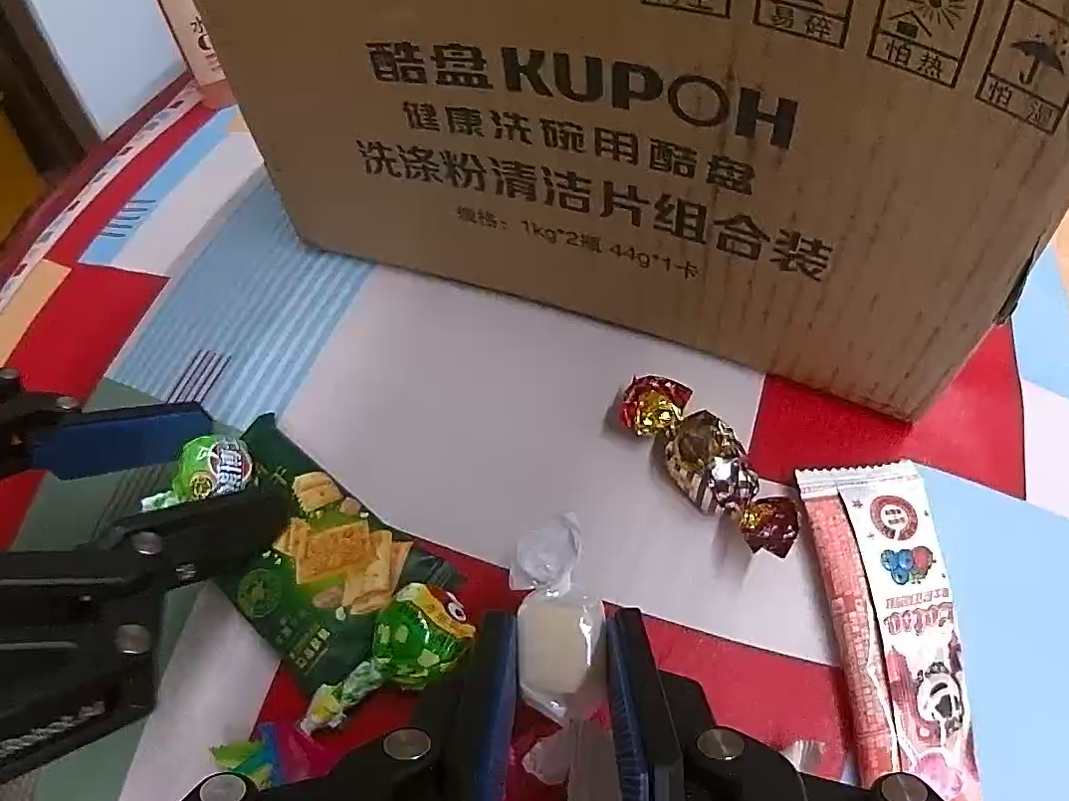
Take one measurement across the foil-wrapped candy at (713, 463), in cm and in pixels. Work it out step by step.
Actual size ~ 1.9 cm
Edges: (683, 491), (738, 441)
Apparent size = sqrt((738 - 683)**2 + (491 - 441)**2) = 74 px
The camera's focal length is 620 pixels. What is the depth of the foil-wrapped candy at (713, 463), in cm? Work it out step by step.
Depth = focal length * actual size / apparent size = 620 * 1.9 / 74 = 15.9 cm
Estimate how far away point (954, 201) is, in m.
0.097
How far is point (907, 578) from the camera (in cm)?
13.9
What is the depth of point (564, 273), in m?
0.175
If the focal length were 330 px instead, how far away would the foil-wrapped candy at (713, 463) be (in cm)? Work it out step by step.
Depth = focal length * actual size / apparent size = 330 * 1.9 / 74 = 8.5 cm
